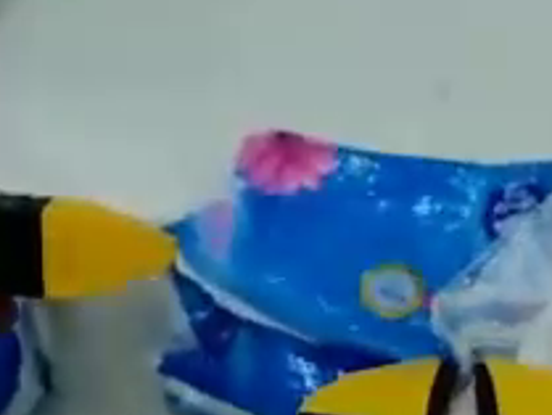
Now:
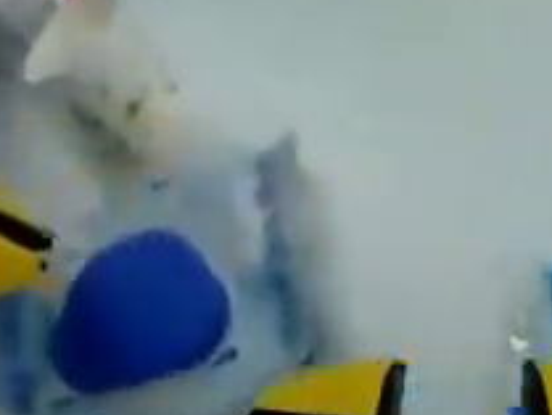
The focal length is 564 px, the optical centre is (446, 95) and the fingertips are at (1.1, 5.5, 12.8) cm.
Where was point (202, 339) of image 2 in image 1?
[9, 384]
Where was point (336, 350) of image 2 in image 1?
[64, 371]
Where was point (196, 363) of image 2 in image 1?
[8, 404]
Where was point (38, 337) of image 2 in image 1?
out of view
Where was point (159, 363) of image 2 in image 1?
out of view
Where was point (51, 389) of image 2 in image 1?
out of view
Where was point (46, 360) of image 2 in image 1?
out of view
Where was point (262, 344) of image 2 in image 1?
[36, 374]
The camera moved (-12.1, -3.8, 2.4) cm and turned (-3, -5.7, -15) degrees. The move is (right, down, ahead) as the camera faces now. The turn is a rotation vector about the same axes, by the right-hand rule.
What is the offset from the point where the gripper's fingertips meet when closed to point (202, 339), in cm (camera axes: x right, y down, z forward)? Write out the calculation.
Match in image 1: (9, 384)
Lens distortion: too large to triangulate
Depth ~ 20.0 cm
Right of the camera ~ -10.0 cm
Down from the camera ~ 10.0 cm
From the fingertips = (right, down, depth) - fingertips = (-10.0, 10.0, 20.0) - (1.1, 5.5, 12.8) = (-11.1, 4.5, 7.2) cm
Between the fingers? no
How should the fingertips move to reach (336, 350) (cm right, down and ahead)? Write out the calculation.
Match in image 1: (64, 371)
Lens distortion: too large to triangulate
Depth ~ 19.4 cm
Right of the camera ~ -4.1 cm
Down from the camera ~ 9.6 cm
From the fingertips = (right, down, depth) - fingertips = (-4.1, 9.6, 19.4) - (1.1, 5.5, 12.8) = (-5.2, 4.1, 6.6) cm
Between the fingers? no
